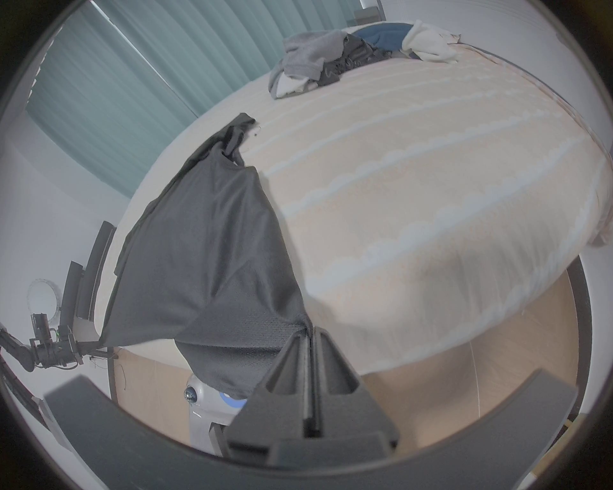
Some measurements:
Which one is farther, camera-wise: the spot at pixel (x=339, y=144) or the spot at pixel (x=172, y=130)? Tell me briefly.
The spot at pixel (x=172, y=130), I'd say.
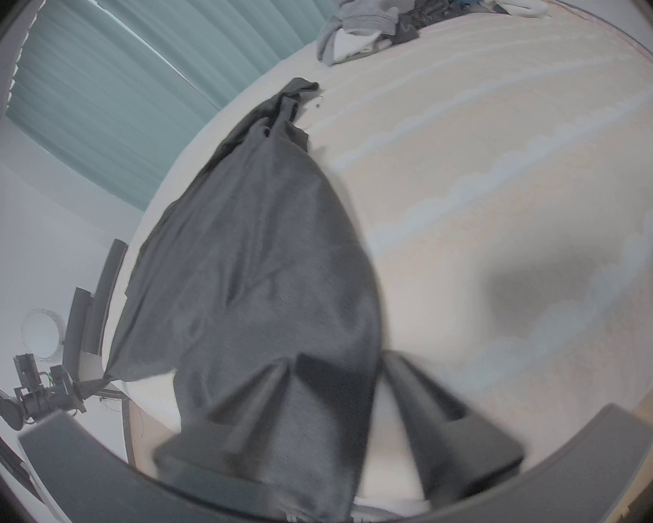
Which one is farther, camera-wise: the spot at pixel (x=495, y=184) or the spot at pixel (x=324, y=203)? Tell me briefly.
The spot at pixel (x=324, y=203), I'd say.
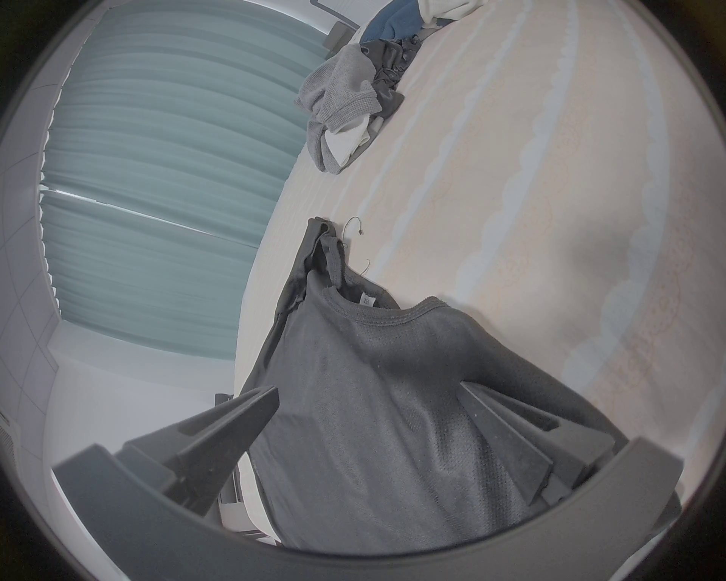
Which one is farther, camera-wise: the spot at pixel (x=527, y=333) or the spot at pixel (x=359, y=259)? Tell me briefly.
The spot at pixel (x=359, y=259), I'd say.
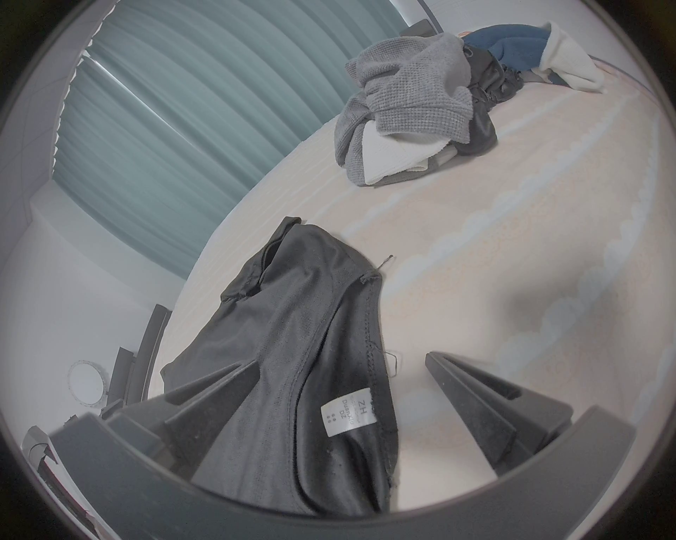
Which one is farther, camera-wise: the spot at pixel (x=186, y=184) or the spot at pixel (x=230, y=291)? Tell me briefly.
The spot at pixel (x=186, y=184), I'd say.
